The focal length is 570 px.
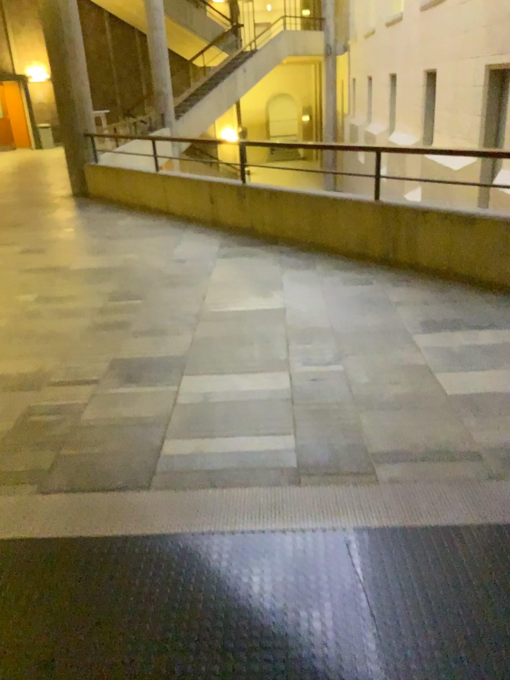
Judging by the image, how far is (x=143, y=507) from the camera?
82.6 inches

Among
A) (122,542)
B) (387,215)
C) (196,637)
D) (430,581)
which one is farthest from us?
(387,215)

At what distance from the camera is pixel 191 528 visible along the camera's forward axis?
199 centimetres

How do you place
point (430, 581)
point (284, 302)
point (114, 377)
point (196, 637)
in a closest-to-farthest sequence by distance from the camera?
1. point (196, 637)
2. point (430, 581)
3. point (114, 377)
4. point (284, 302)

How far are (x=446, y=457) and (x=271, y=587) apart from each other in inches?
38.3

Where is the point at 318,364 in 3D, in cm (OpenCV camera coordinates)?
(36, 17, 312)

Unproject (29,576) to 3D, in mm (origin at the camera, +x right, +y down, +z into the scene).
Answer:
(-718, 779, 1818)

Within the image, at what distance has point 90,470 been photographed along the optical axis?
236cm

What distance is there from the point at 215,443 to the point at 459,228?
9.06 ft

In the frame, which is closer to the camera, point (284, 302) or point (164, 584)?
point (164, 584)

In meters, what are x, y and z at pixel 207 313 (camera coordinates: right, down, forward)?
(-0.32, -0.13, 3.89)

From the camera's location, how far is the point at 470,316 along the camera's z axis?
3605 mm

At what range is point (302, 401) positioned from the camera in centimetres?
278

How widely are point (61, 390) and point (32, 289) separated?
6.14ft

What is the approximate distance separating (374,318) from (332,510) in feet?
5.99

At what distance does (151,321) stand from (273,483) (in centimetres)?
189

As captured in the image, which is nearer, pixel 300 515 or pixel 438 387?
pixel 300 515

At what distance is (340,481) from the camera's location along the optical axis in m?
2.21

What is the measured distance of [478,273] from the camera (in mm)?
4180

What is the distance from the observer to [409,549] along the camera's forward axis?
72.4 inches

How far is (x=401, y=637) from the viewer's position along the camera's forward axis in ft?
5.04

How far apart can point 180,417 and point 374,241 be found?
111 inches

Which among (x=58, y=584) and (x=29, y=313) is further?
(x=29, y=313)
